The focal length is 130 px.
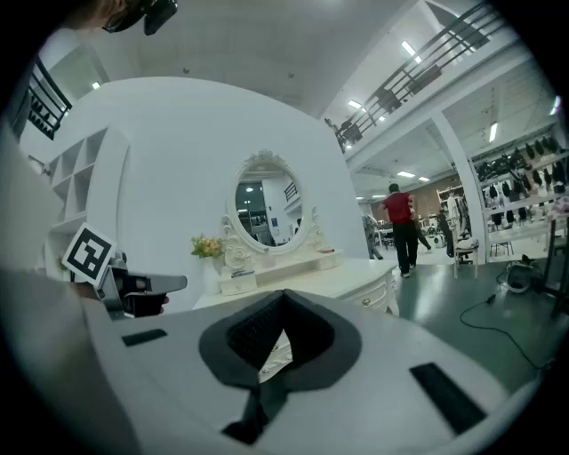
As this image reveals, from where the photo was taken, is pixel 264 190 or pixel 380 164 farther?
pixel 380 164

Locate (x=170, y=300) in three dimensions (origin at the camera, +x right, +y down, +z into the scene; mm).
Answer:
(-611, 403, 533)

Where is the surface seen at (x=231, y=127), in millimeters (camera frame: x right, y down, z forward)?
(-386, -720, 817)

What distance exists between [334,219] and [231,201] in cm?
74.2

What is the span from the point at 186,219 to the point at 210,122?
73.7cm

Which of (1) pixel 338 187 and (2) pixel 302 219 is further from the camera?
(1) pixel 338 187

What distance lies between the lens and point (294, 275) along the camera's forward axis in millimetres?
765

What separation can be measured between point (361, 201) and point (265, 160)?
464.0cm

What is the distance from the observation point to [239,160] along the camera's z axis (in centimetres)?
80.4

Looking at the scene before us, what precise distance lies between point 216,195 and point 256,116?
0.755 m

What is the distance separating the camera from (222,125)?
79.5cm

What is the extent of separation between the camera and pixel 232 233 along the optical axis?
0.728m

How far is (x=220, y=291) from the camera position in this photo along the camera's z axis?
609 millimetres

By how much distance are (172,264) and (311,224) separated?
2.850ft

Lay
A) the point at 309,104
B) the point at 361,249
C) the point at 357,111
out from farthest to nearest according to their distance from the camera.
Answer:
the point at 309,104
the point at 357,111
the point at 361,249

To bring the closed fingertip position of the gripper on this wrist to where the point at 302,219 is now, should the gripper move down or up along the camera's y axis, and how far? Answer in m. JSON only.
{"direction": "up", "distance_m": 0.093}

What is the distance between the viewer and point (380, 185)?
3952mm

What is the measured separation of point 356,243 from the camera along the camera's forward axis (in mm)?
1042

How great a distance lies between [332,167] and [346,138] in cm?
295.2

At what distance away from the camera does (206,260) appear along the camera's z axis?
631 mm

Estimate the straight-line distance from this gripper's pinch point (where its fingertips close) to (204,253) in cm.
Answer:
65.0

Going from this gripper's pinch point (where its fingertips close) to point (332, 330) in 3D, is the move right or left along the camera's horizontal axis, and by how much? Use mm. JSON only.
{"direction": "right", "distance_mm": 31}

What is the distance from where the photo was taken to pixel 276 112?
39.04 inches

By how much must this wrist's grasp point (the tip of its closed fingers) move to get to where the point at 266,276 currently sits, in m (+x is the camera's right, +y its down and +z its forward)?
(-0.091, 0.223, 0.589)

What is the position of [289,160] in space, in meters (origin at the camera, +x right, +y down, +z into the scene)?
(0.037, -0.484, 0.935)

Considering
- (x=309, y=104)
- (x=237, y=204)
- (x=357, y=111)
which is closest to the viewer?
(x=237, y=204)

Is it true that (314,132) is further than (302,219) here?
Yes
